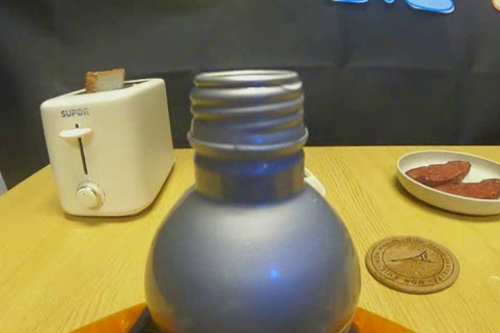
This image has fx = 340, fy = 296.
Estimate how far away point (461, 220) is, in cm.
33.0
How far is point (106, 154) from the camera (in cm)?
33.9
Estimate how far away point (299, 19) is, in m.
0.631
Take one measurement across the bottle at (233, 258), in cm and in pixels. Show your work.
Physical size ≈ 6.0 cm
Edges: (148, 258), (356, 258)
Size in pixels = 356 − 148 = 208 px
